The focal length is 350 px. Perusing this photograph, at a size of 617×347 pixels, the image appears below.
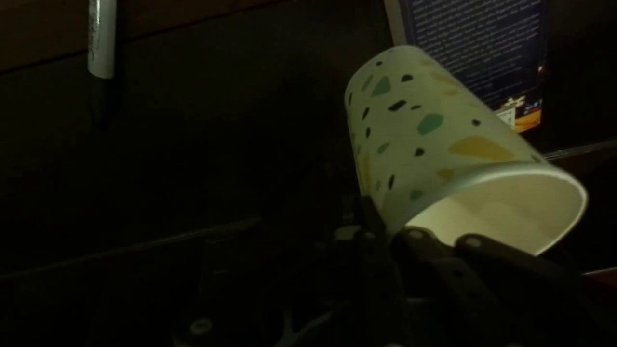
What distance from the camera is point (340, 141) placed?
0.349 metres

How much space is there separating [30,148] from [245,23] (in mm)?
226

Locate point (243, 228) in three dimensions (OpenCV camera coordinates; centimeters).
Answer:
(-8.0, 6.2, 41.7)

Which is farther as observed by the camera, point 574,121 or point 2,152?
point 574,121

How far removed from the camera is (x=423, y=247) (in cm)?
11.7

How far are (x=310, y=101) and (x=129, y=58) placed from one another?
0.483 ft

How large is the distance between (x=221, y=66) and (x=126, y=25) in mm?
71

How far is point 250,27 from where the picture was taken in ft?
0.874

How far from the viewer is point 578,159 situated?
15.69 inches

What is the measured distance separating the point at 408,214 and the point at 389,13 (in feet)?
0.569

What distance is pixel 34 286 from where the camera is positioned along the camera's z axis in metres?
0.439

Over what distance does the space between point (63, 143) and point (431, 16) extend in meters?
0.323

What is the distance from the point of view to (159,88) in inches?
11.46

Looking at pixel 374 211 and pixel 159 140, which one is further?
pixel 159 140

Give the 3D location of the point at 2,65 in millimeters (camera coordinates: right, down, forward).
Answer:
(-232, -83, 266)

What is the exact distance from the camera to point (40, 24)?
0.818ft

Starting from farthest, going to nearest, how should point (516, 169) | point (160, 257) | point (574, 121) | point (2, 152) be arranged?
1. point (160, 257)
2. point (574, 121)
3. point (2, 152)
4. point (516, 169)

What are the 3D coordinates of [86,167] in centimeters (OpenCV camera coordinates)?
(-21.4, -0.8, 33.7)

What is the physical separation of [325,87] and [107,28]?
16.9 centimetres

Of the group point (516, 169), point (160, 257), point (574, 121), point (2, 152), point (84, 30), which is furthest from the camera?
point (160, 257)

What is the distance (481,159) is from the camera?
0.128m

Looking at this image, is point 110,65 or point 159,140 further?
point 159,140

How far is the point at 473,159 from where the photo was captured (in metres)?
0.129
